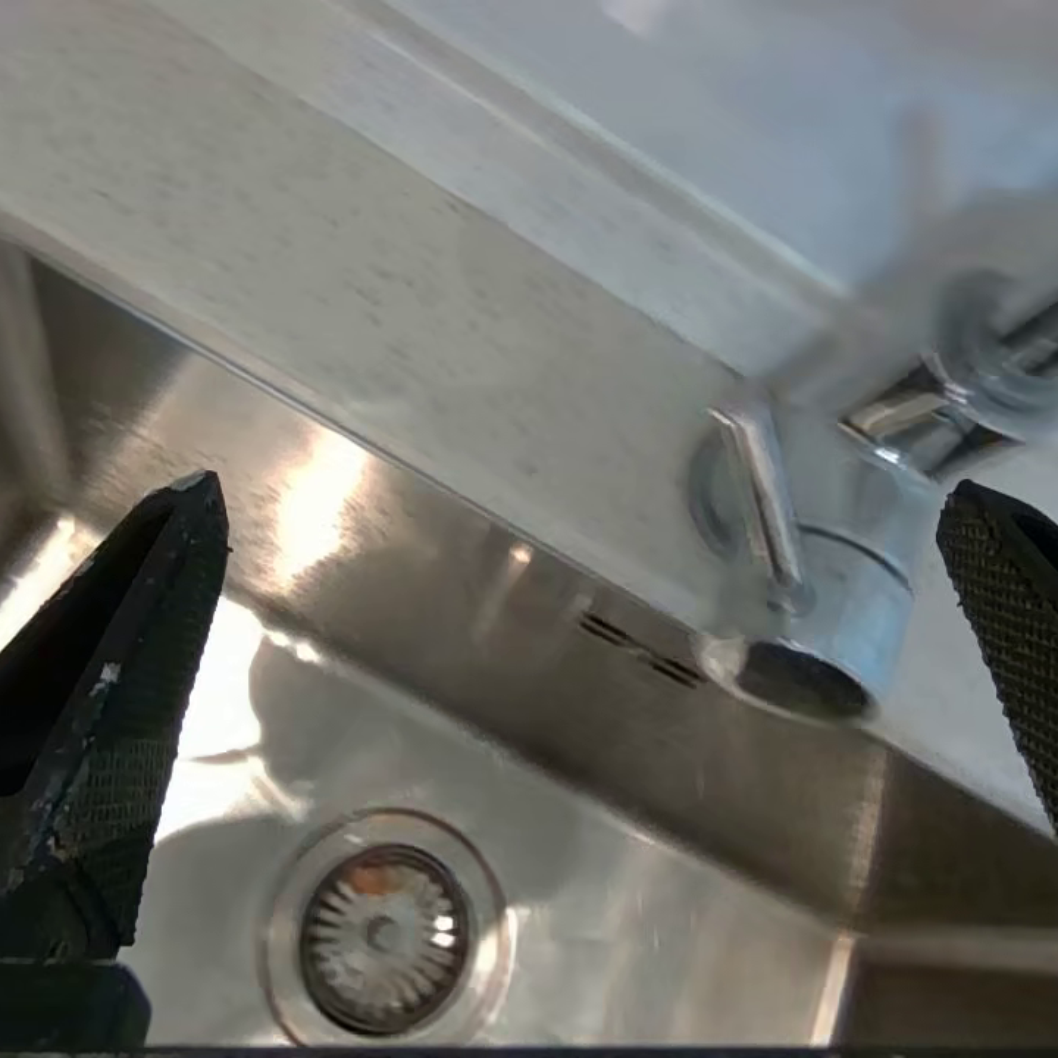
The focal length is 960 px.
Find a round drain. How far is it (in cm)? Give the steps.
Pixel: (387, 942)
Opposite edges: (269, 928), (501, 926)
Span in pixels = sqrt((501 - 269)^2 + (928 - 926)^2) = 232 px
Real span ≈ 11.1 cm
Depth = focal length * real span / span in pixels = 960 * 11.1 / 232 = 45.9 cm
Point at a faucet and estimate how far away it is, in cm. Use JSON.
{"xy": [819, 479], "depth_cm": 23.9}
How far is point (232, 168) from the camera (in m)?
0.30
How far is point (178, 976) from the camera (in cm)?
42.5
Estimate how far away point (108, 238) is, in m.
0.28
